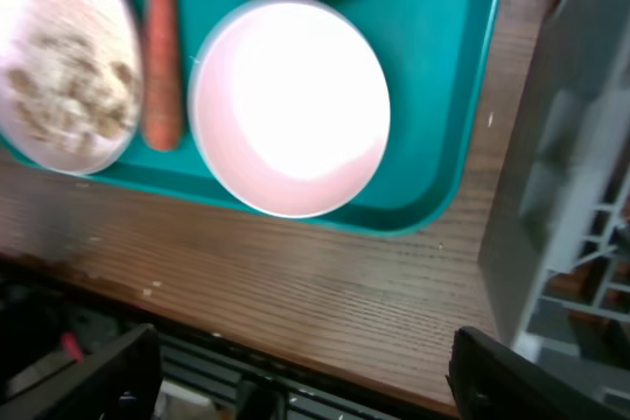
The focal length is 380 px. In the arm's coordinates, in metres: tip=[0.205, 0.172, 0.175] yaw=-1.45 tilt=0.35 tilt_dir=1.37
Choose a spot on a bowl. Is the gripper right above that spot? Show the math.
Bowl: at (291, 109)
Where the gripper would land: (392, 183)
Offset right in the picture ≈ -0.066 m
Offset up in the picture ≈ 0.046 m
Picture right, in the arm's axes = (cos(yaw), sin(yaw)) = (cos(-1.45), sin(-1.45)) = (0.121, -0.993)
Picture up, in the arm's axes = (-sin(yaw), cos(yaw)) = (0.993, 0.121)
Move = offset right × picture right + offset up × picture up = -0.066 × (0.121, -0.993) + 0.046 × (0.993, 0.121) = (0.038, 0.071) m
New position = tip + move = (0.205, 0.172) + (0.038, 0.071) = (0.243, 0.243) m
Distance to move = √(0.038² + 0.071²) = 0.081 m
Lined up (within 0.02 m)? 0.081 ≥ 0.02, so no
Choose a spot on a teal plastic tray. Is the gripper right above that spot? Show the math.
Teal plastic tray: at (428, 35)
Where the gripper would land: (392, 183)
Offset right in the picture ≈ 0.014 m
Offset up in the picture ≈ 0.090 m
Picture right, in the arm's axes = (cos(yaw), sin(yaw)) = (cos(-1.45), sin(-1.45)) = (0.121, -0.993)
Picture up, in the arm's axes = (-sin(yaw), cos(yaw)) = (0.993, 0.121)
Move = offset right × picture right + offset up × picture up = 0.014 × (0.121, -0.993) + 0.090 × (0.993, 0.121) = (0.091, -0.003) m
New position = tip + move = (0.205, 0.172) + (0.091, -0.003) = (0.296, 0.169) m
Distance to move = √(0.091² + (-0.003)²) = 0.091 m
Lined up (within 0.02 m)? 0.091 ≥ 0.02, so no
